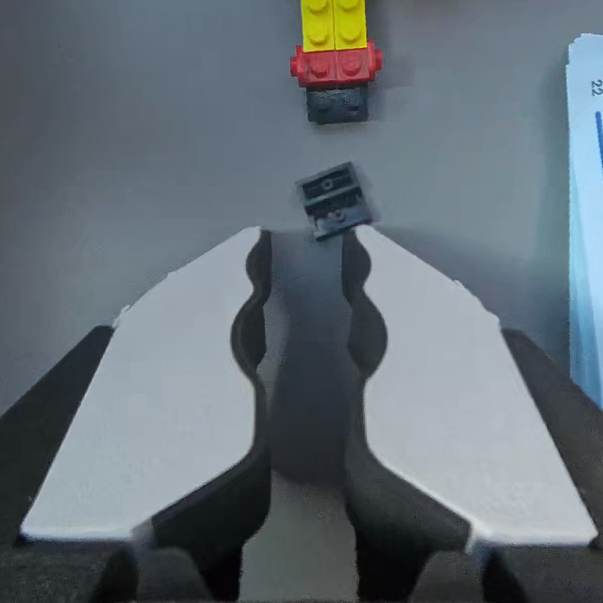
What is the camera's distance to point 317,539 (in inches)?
5.96

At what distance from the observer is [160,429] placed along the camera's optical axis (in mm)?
76

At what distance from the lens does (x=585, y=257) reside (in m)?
0.124

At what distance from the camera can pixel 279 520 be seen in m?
0.152

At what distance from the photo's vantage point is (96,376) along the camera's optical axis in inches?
3.33

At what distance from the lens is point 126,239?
0.499 ft

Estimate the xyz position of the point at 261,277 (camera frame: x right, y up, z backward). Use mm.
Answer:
(-9, 6, -120)

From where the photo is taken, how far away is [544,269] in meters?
0.140

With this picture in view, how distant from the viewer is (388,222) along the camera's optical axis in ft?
0.472

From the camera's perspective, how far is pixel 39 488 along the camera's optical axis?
69mm
